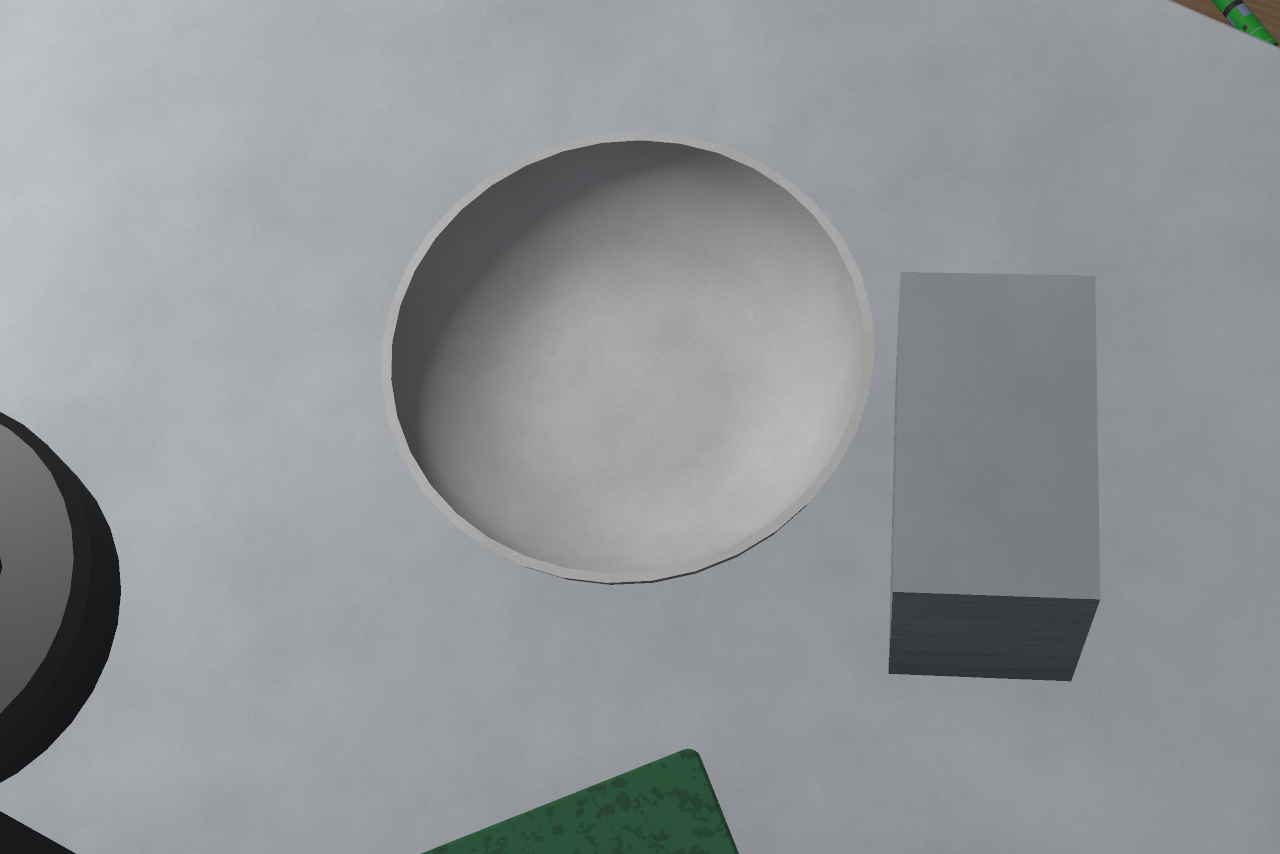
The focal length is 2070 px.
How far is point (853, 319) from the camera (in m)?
0.619
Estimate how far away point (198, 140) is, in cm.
70.2
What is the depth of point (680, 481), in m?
0.633
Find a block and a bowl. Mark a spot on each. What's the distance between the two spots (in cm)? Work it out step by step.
Block: pixel (994, 476), depth ~ 54.6 cm
Bowl: pixel (627, 358), depth ~ 65.1 cm
Difference across the image ~ 10.4 cm
Depth difference = 65.1 - 54.6 = 10.5 cm
Straight-line distance = sqrt(difference across the image**2 + depth difference**2) = sqrt(10.4**2 + 10.5**2) = 14.8 cm
